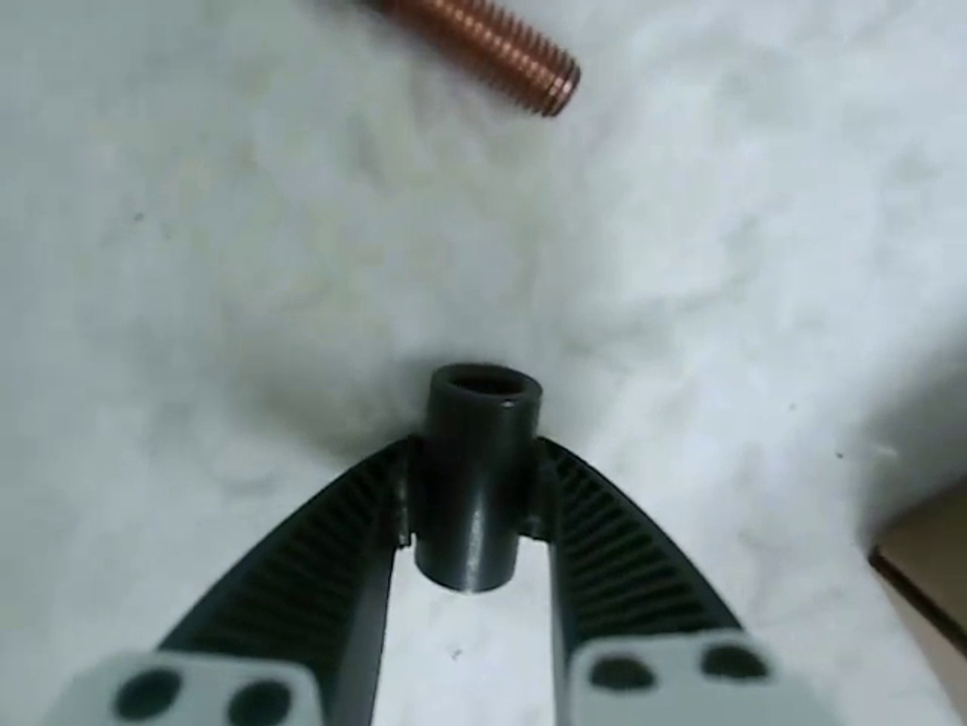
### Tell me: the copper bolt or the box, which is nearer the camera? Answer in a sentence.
That's the copper bolt.

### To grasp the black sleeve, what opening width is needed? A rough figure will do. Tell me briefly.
2 cm, roughly.

